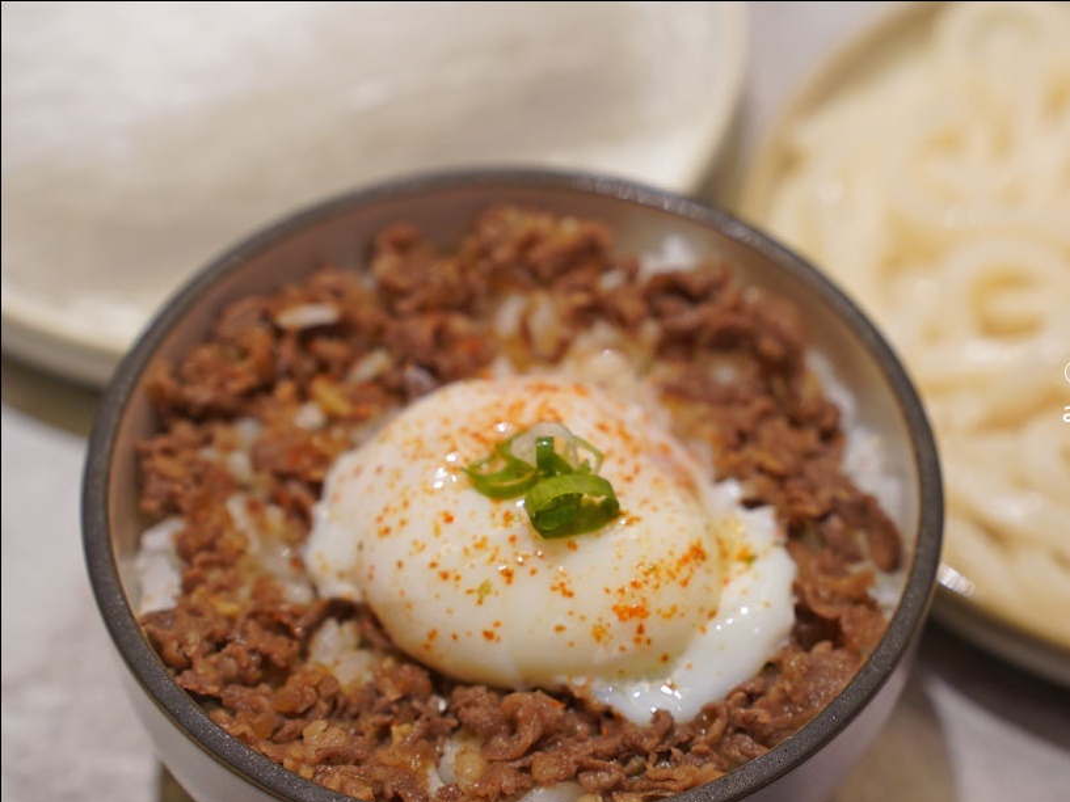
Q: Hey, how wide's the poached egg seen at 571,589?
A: To fit around the poached egg seen at 571,589, the fingers should spread 1.8 inches.
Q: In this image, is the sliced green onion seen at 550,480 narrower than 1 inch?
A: yes
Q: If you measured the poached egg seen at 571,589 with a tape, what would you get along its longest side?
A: At full length, the poached egg seen at 571,589 measures close to 2.8 inches.
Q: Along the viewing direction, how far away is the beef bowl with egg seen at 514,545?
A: The beef bowl with egg seen at 514,545 has a depth from the camera of 10.9 inches.
